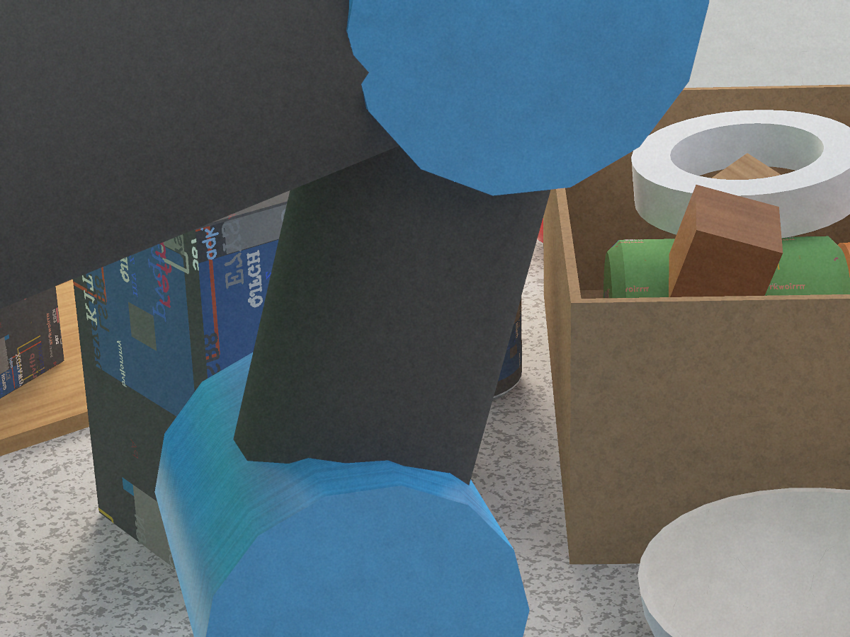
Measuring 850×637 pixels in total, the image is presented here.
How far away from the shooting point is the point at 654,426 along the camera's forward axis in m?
0.743

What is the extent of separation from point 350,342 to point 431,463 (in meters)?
0.047

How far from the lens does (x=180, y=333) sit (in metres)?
0.712

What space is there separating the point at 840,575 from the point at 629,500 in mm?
91

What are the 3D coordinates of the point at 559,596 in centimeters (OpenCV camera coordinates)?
(5.5, 11.4, 74.7)

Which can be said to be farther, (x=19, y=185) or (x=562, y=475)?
(x=562, y=475)

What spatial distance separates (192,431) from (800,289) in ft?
1.162

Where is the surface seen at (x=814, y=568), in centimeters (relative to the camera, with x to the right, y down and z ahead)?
(15.6, 10.0, 72.8)

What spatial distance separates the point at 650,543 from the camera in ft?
2.277

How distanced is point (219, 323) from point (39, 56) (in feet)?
0.862

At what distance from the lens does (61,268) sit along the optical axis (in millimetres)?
465

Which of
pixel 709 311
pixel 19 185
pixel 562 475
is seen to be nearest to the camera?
pixel 19 185

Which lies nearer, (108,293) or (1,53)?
(1,53)

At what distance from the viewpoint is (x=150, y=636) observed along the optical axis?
72.8 centimetres

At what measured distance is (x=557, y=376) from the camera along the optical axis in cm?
87.1

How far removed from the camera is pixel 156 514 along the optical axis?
30.46 inches

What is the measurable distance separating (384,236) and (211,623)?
12.5 centimetres

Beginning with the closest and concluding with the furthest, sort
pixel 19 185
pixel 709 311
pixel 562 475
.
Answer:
1. pixel 19 185
2. pixel 709 311
3. pixel 562 475

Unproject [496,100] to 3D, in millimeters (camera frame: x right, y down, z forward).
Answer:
(19, -59, 495)

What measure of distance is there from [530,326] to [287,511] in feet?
1.586

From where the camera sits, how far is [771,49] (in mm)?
4096

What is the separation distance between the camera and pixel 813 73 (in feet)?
12.839
